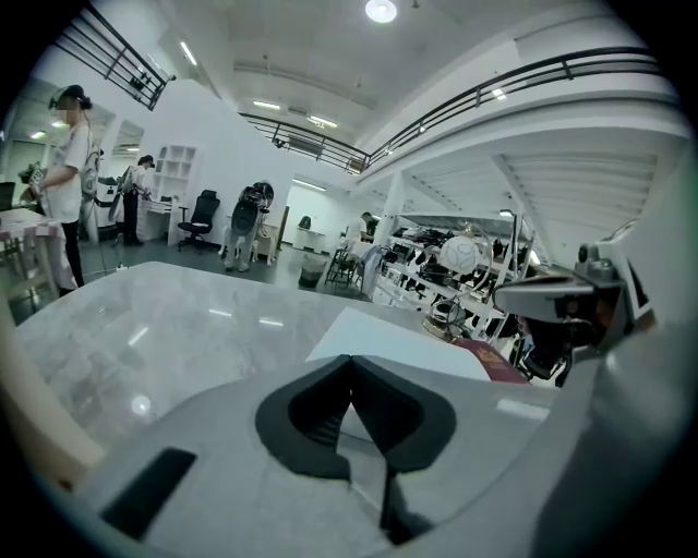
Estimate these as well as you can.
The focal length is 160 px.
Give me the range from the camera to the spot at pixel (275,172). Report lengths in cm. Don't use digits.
Two hundred eighty-two centimetres.
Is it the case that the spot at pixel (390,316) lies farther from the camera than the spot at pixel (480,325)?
No.
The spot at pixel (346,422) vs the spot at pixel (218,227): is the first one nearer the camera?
Yes.
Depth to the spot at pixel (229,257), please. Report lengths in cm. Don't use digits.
Two hundred twenty-two centimetres.
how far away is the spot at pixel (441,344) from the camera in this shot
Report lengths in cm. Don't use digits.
Thirty-three centimetres.
